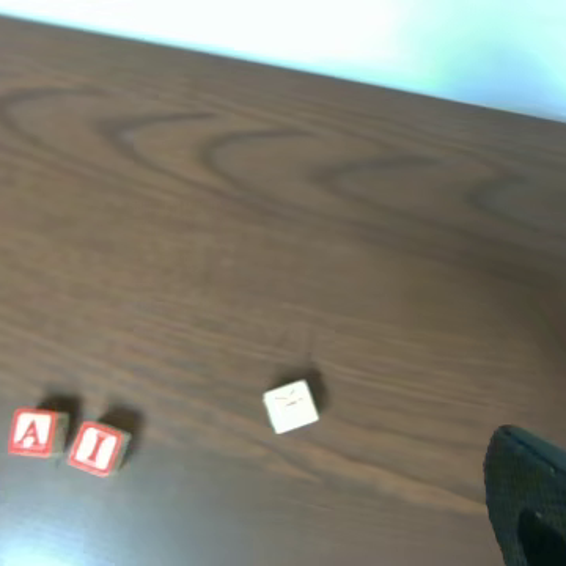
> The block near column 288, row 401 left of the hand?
no
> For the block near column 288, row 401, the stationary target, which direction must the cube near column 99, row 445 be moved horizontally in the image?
right
